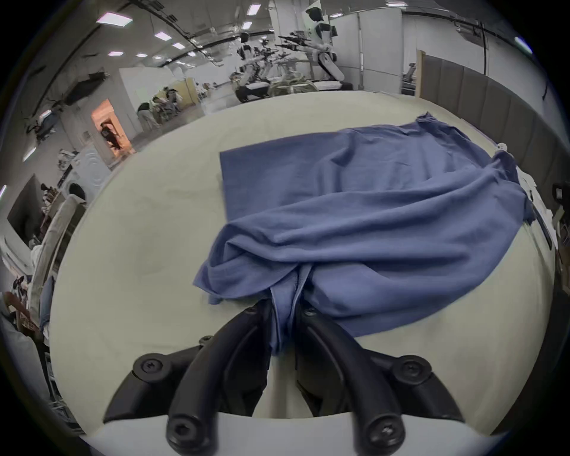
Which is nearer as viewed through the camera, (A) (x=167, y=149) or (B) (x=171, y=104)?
(A) (x=167, y=149)

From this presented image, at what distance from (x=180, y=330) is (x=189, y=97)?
7.534m

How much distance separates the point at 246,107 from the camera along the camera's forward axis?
0.516 m

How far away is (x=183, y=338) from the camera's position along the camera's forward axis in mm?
104

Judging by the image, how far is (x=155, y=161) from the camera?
0.344m

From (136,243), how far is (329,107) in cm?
55.4

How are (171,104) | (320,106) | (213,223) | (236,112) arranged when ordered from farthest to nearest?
(171,104)
(236,112)
(320,106)
(213,223)

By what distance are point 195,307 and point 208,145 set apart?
12.82 inches

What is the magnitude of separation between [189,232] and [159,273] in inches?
2.22

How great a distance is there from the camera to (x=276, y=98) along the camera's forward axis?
56.9cm

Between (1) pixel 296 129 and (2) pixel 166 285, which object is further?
(1) pixel 296 129

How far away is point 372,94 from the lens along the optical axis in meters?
0.608

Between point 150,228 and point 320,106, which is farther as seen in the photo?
point 320,106

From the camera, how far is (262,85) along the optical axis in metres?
2.553

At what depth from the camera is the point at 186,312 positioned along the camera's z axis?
0.118 meters

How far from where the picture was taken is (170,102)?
395.4cm

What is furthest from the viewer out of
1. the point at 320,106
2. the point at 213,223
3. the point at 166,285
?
the point at 320,106

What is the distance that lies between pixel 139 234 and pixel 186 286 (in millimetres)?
134

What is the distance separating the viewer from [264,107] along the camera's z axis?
47.3 centimetres

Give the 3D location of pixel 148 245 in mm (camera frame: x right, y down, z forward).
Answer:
(-171, 21, 166)

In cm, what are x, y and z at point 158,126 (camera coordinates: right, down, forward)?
(-411.7, -330.1, 376.3)

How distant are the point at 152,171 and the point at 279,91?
1.228 m

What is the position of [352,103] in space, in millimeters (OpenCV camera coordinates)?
(227, -427, 440)
